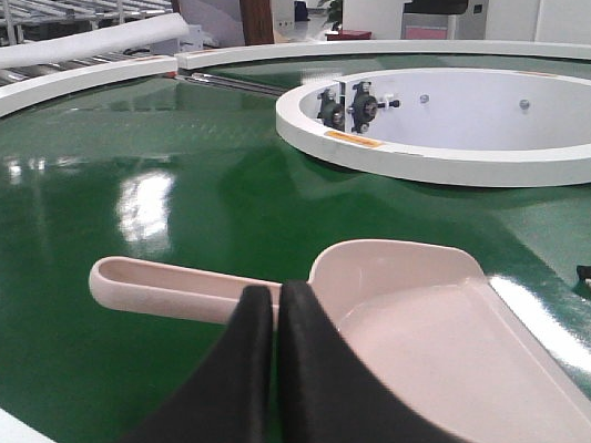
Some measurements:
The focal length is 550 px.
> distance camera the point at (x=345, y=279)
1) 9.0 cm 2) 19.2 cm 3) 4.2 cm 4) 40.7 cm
4) 40.7 cm
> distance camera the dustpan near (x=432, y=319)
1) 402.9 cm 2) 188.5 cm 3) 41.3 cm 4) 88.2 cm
3) 41.3 cm
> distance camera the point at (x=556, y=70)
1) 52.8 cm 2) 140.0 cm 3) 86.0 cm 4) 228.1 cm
2) 140.0 cm
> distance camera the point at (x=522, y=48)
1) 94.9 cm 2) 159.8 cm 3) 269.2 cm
2) 159.8 cm
